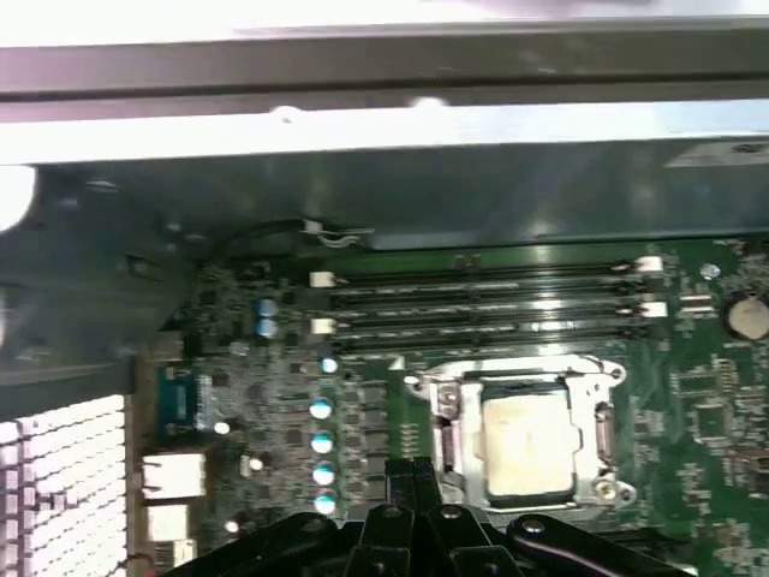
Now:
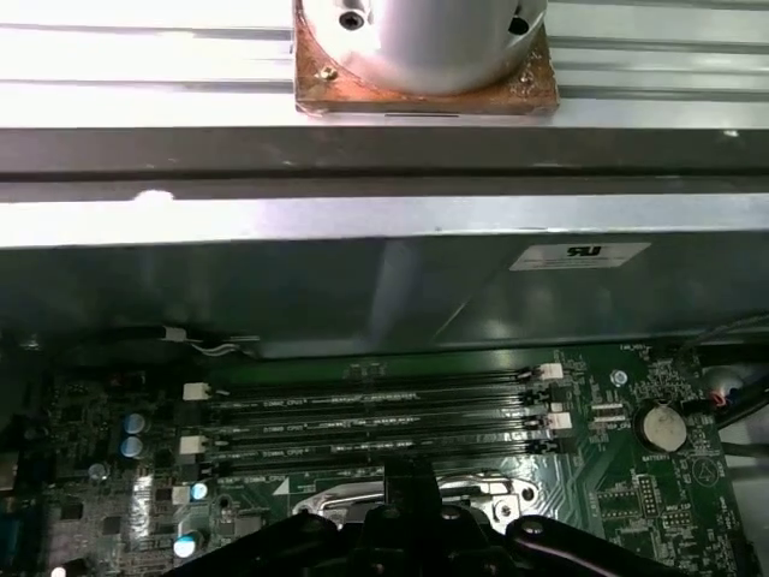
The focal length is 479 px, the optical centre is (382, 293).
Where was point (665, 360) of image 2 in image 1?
[756, 254]
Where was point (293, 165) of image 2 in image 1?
[550, 72]
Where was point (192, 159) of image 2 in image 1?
[461, 67]
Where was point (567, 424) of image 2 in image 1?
[657, 313]
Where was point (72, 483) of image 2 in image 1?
[217, 357]
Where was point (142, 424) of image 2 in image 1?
[273, 308]
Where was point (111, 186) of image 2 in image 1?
[389, 94]
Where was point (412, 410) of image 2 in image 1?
[513, 298]
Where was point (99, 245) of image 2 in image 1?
[384, 148]
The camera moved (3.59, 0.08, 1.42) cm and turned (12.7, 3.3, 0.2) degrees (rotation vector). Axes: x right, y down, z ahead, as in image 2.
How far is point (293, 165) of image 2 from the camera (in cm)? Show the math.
Match in image 1: (550, 72)
Lens distortion: small
Corrected for the turn = (550, 72) rotated by (-12.7, -3.3, -0.2) degrees = (508, 193)
Disparity in x = 508 - 293 = 215 px
Pixels from centre = 508 - 382 = 126 px
Depth = (focal length × move right - pixels from centre × move ahead) / disparity = (479 × 3.59 - 126 × 1.42) / 215 = (1719.61 - 178.92) / 215 = 1540.69 / 215 = 7.2 cm
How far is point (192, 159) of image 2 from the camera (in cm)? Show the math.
Match in image 1: (461, 67)
Lens distortion: small
Corrected for the turn = (461, 67) rotated by (-12.7, -3.3, -0.2) degrees = (428, 187)
Disparity in x = 428 - 192 = 236 px
Pixels from centre = 428 - 382 = 46 px
Depth = (focal length × move right - pixels from centre × move ahead) / disparity = (479 × 3.59 - 46 × 1.42) / 236 = (1719.61 - 65.32) / 236 = 1654.29 / 236 = 7.0 cm
